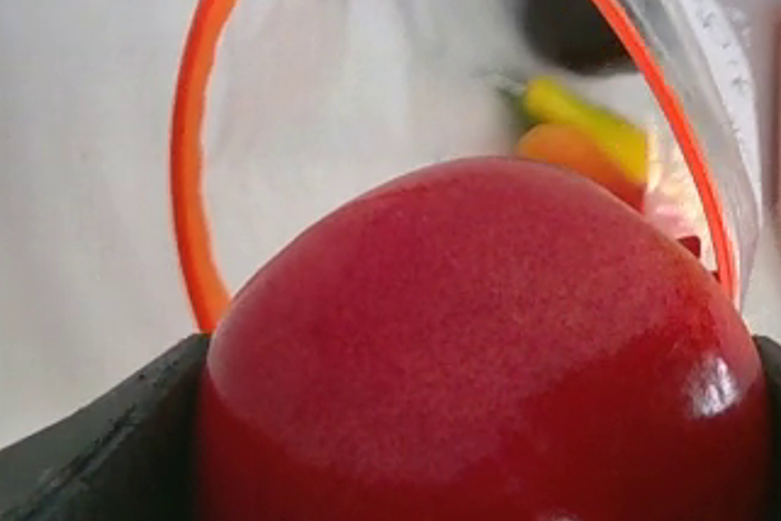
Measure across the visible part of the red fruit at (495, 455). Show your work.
Real span ≈ 6.7 cm
Opposite edges: (198, 455), (767, 455)
Apparent span = 767 − 198 = 569 px
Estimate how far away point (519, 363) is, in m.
0.099
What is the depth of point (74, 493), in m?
0.088
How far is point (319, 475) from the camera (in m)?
0.098
